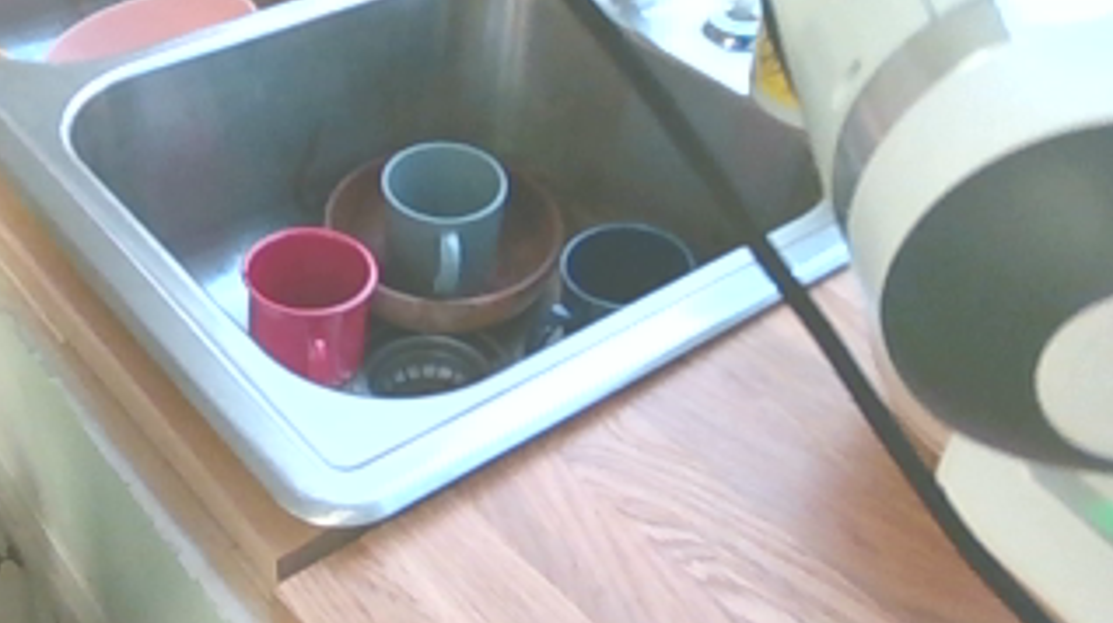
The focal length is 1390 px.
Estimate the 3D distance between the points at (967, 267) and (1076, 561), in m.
0.198
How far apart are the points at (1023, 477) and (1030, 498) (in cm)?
0.6
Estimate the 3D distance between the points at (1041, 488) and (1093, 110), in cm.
20.3
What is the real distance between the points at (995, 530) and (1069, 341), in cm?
20.7
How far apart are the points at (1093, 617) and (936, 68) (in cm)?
21.5
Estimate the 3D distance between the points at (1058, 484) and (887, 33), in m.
0.180
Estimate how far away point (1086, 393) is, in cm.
25.5
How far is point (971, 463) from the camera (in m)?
0.430
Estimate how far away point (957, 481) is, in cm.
43.8
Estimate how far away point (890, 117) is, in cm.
28.4
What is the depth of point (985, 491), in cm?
42.8
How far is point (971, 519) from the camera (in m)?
0.438
